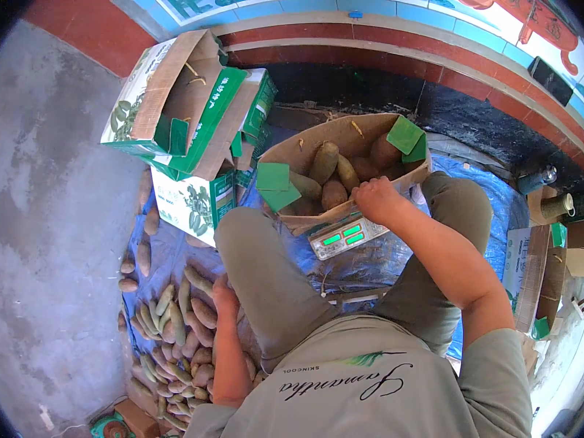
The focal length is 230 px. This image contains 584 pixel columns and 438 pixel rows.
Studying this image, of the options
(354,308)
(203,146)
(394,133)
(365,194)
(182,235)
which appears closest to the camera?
(365,194)

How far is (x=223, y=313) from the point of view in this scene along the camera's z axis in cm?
44.4

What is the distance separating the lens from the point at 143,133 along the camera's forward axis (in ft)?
1.272

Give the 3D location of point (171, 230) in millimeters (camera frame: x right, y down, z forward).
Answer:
(-561, 50, 939)

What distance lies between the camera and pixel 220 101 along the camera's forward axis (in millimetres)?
539

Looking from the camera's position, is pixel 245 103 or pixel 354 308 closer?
pixel 245 103

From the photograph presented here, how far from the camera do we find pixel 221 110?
1.773ft

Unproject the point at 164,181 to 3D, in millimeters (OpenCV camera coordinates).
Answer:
(-477, -144, 735)

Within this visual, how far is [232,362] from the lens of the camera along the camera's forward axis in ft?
1.224

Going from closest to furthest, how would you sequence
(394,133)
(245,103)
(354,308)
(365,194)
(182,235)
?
1. (365,194)
2. (394,133)
3. (245,103)
4. (354,308)
5. (182,235)

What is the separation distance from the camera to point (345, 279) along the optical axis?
2.392 ft

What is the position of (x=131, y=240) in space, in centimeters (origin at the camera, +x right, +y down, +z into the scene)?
(-85.9, 10.7, 97.5)

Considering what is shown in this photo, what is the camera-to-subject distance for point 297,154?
54.5 centimetres

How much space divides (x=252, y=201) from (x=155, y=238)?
54.6cm

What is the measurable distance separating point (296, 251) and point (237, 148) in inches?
15.75

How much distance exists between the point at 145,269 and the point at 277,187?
2.816 ft

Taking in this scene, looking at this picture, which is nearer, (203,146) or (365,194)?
(365,194)

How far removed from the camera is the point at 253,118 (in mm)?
648

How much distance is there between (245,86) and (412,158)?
0.541 meters

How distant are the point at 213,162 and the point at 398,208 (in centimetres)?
52.3

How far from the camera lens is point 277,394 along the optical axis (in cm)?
21.5

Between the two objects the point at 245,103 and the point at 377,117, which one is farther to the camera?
the point at 245,103

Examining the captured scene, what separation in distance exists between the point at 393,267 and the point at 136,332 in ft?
4.288
